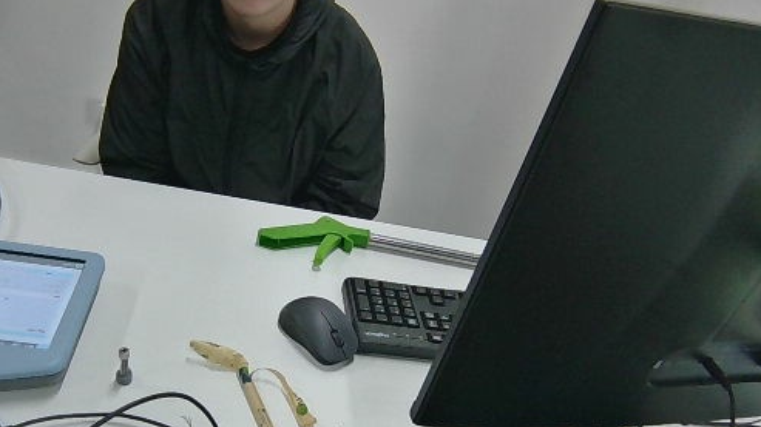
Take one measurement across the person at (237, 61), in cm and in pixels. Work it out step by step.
Actual span ≈ 40.9 cm
Edges: (121, 42), (381, 85)
Span in pixels = √((381 − 121)² + (85 − 42)²) = 264 px
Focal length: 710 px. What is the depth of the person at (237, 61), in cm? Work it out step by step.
Distance = focal length × actual span / span in pixels = 710 × 40.9 / 264 = 110.0 cm
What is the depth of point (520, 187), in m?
0.411
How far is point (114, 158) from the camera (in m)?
1.161
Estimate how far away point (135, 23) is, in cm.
106.0
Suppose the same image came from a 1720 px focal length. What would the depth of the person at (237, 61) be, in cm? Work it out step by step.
Distance = focal length × actual span / span in pixels = 1720 × 40.9 / 264 = 266.5 cm
